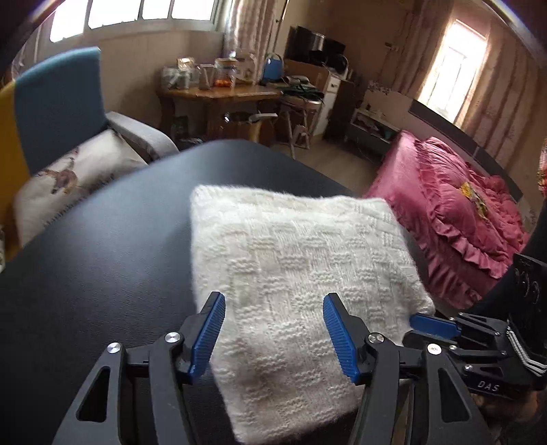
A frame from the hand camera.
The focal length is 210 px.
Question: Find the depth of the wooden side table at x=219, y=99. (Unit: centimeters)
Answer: 69.9 centimeters

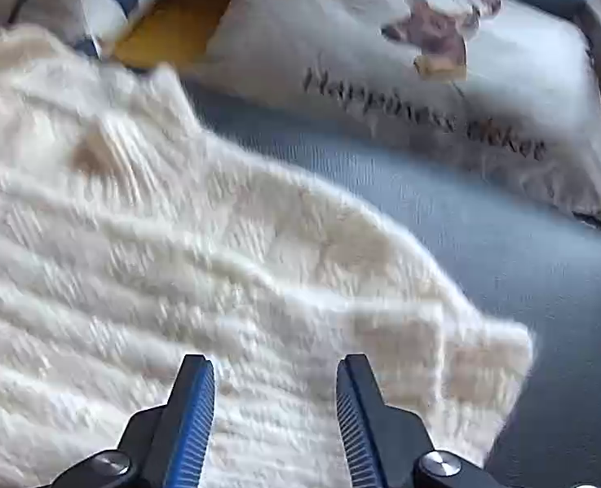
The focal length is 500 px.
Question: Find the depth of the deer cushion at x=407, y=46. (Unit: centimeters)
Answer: 50.6 centimeters

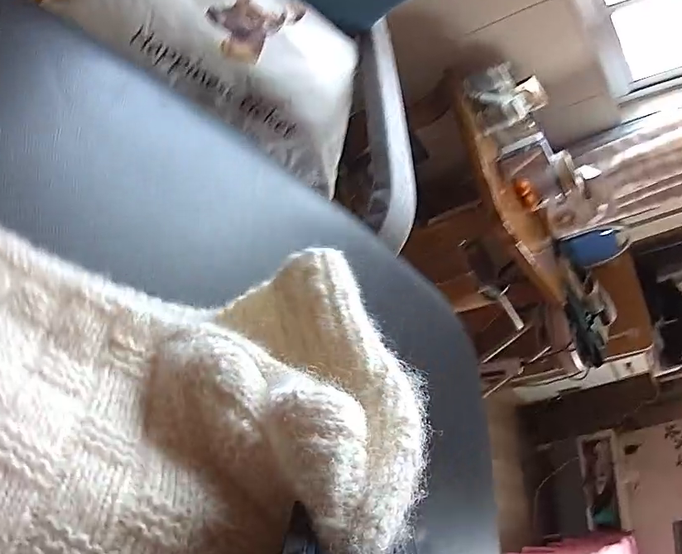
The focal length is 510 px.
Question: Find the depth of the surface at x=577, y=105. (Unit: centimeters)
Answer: 139.2 centimeters

